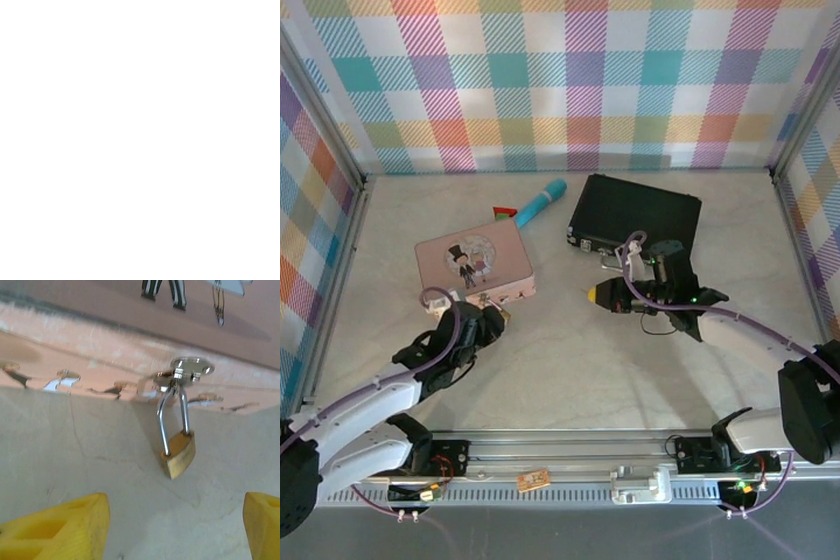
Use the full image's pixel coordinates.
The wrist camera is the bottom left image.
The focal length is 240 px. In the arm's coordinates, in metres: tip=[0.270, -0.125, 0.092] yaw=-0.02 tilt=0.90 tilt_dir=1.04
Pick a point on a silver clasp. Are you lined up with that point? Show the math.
Silver clasp: pixel (189, 369)
Spot straight below the gripper: (115, 500)
Offset right in the picture ≈ 0.008 m
Offset up in the picture ≈ 0.062 m
Picture right, in the arm's axes = (cos(yaw), sin(yaw)) = (cos(-0.02), sin(-0.02)) = (1.000, -0.020)
Picture up, in the arm's axes = (-sin(yaw), cos(yaw)) = (0.020, 1.000)
Move = offset right × picture right + offset up × picture up = 0.008 × (1.000, -0.020) + 0.062 × (0.020, 1.000) = (0.009, 0.062) m
New position = tip + move = (0.270, -0.125) + (0.009, 0.062) = (0.279, -0.063) m
Distance to move = √(0.009² + 0.062²) = 0.063 m
Lined up (within 0.02 m)? 0.063 ≥ 0.02, so no
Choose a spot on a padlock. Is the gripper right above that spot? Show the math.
Padlock: pixel (179, 452)
Spot straight below the gripper: (115, 500)
Offset right in the picture ≈ 0.031 m
Offset up in the picture ≈ 0.030 m
Picture right, in the arm's axes = (cos(yaw), sin(yaw)) = (cos(-0.02), sin(-0.02)) = (1.000, -0.020)
Picture up, in the arm's axes = (-sin(yaw), cos(yaw)) = (0.020, 1.000)
Move = offset right × picture right + offset up × picture up = 0.031 × (1.000, -0.020) + 0.030 × (0.020, 1.000) = (0.032, 0.029) m
New position = tip + move = (0.270, -0.125) + (0.032, 0.029) = (0.302, -0.096) m
Distance to move = √(0.032² + 0.029²) = 0.043 m
Lined up (within 0.02 m)? 0.043 ≥ 0.02, so no
